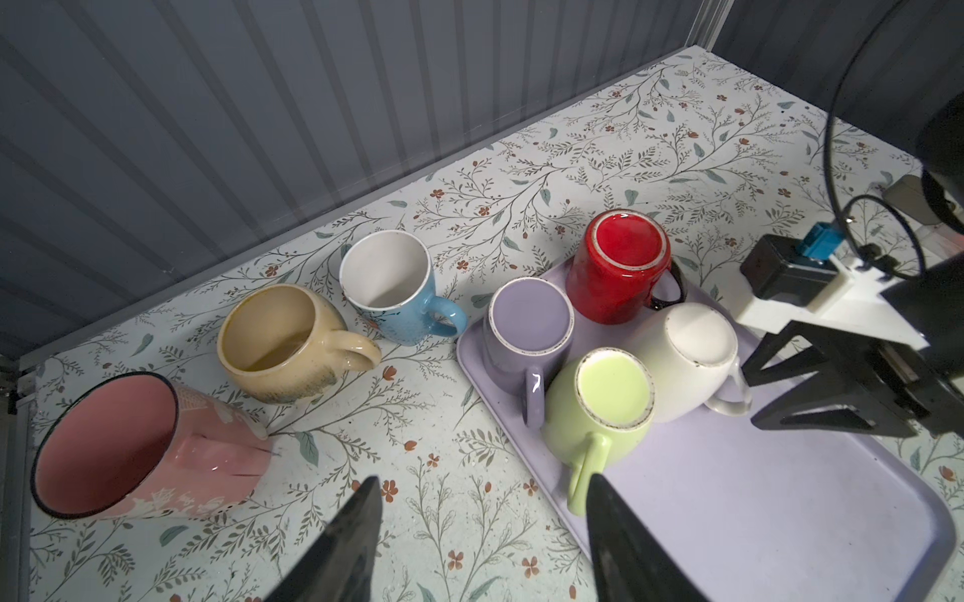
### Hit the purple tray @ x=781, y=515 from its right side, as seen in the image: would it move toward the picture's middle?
yes

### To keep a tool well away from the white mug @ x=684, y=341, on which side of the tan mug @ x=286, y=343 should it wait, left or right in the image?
left

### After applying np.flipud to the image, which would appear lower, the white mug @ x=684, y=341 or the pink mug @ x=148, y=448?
the white mug

